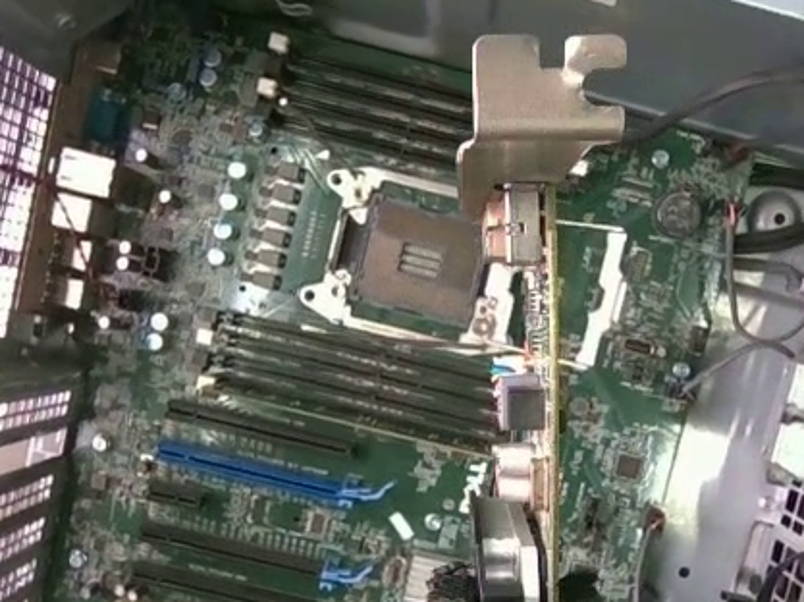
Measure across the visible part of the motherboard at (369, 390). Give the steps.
Actual size ≈ 29.7 cm
Edge pixels: (65, 323), (673, 457)
Size in pixels = √((673 - 65)² + (457 - 323)²) = 623 px
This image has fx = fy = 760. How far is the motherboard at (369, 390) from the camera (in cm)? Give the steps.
Depth = focal length · actual size / size in pixels = 760 · 29.7 / 623 = 36.2 cm
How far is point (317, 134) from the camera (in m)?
0.354
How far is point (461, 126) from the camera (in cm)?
35.4
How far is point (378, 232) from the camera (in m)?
0.358
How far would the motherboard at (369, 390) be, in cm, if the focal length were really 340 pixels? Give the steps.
Depth = focal length · actual size / size in pixels = 340 · 29.7 / 623 = 16.2 cm
